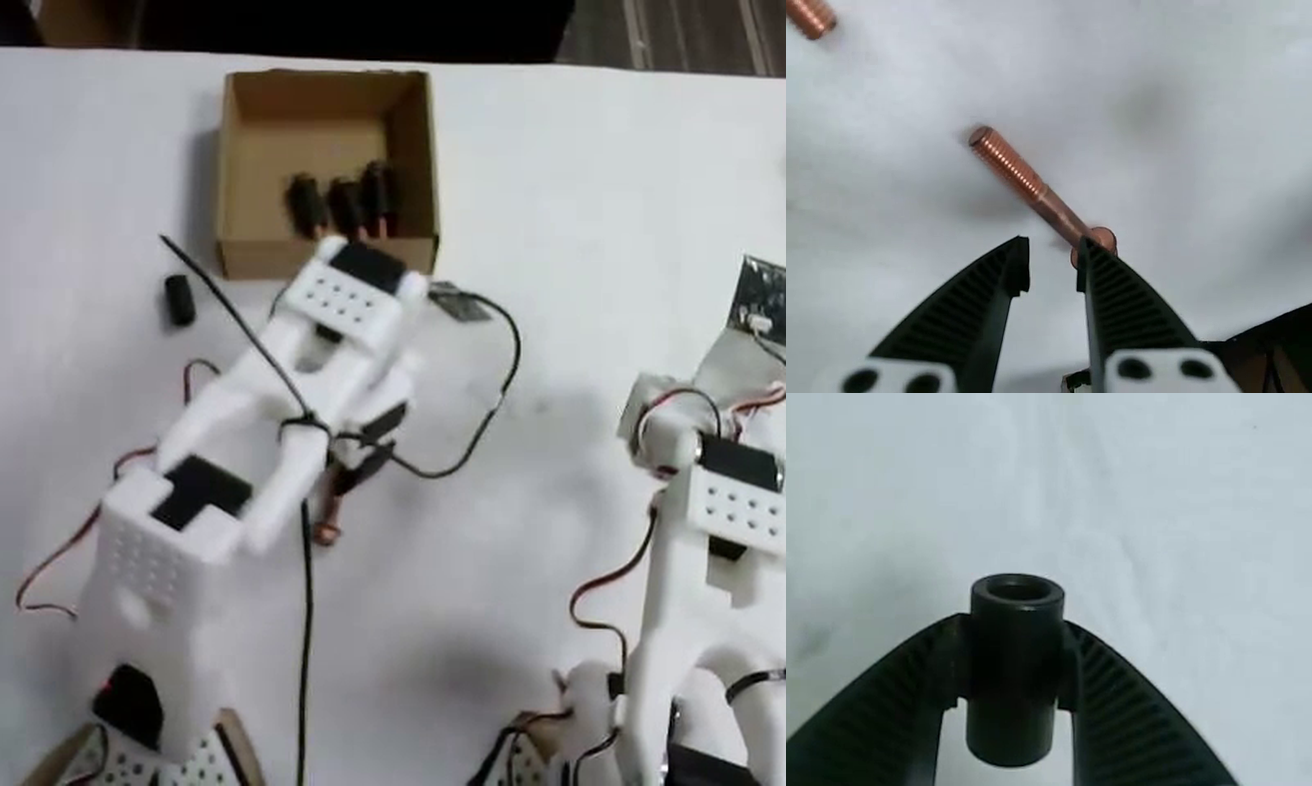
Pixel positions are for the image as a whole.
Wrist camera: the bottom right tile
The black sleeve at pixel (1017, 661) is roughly 20 millimeters across.
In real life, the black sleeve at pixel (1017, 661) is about 43 millimeters long.
